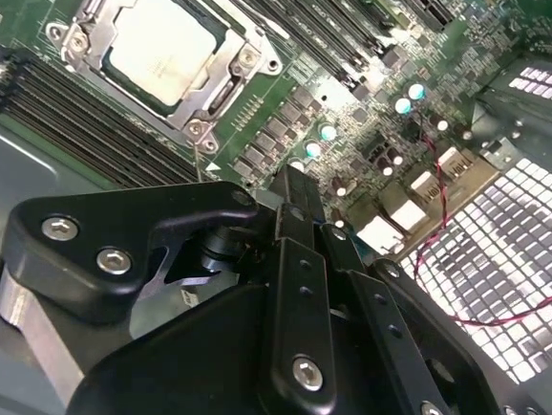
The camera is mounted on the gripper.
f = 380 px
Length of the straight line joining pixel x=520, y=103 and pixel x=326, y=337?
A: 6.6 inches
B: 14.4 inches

A: 6.6 inches

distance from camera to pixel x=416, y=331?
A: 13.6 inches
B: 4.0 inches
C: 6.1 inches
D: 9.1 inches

B: 4.0 inches

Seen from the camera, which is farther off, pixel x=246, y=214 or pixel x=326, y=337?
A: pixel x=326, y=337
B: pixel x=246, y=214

B: pixel x=246, y=214

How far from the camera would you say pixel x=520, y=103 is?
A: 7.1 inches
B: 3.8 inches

A: 7.1 inches

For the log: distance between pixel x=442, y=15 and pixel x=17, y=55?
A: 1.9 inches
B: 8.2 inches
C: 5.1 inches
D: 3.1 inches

B: 8.2 inches

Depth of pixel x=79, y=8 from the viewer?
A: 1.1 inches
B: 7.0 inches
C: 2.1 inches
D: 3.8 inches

B: 7.0 inches

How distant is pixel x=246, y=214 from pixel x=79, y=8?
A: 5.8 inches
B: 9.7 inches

A: 5.8 inches

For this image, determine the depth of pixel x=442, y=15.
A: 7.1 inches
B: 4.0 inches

A: 7.1 inches

